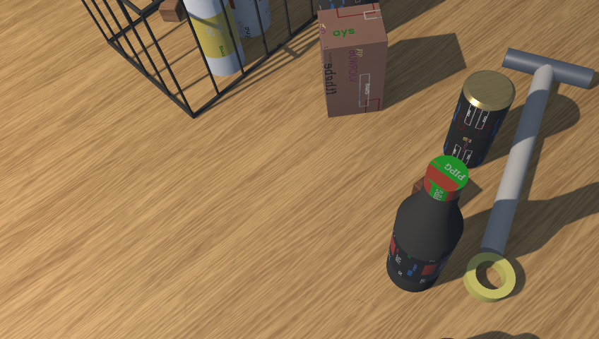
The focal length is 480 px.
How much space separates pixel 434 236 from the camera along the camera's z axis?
1.329ft

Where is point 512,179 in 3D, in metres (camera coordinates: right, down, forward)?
(0.252, 0.011, 0.567)

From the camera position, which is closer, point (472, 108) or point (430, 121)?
point (472, 108)

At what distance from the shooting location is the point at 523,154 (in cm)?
58.1

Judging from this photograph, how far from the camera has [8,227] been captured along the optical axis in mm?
629

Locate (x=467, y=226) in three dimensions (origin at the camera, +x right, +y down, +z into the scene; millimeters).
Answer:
(201, 68, 571)

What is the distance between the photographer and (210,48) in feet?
2.18

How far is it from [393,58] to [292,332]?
0.41 metres

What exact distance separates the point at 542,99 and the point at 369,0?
0.26 meters

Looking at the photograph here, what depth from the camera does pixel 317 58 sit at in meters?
0.72

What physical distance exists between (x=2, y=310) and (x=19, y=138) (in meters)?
0.25

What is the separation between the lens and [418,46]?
709mm

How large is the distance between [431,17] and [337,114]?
9.05 inches

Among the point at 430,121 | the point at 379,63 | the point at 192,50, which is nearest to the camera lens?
the point at 379,63

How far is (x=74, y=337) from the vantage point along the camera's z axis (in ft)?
1.81

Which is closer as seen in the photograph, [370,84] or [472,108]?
[472,108]

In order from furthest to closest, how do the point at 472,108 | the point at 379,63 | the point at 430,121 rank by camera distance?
the point at 430,121, the point at 379,63, the point at 472,108

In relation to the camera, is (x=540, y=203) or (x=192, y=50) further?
(x=192, y=50)

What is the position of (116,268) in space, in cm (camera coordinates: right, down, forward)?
(-22.5, 12.1, 58.8)

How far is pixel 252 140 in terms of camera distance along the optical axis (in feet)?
2.16

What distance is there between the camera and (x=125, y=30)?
776 mm

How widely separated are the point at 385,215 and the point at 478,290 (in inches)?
5.31

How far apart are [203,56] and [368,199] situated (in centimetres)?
28.0
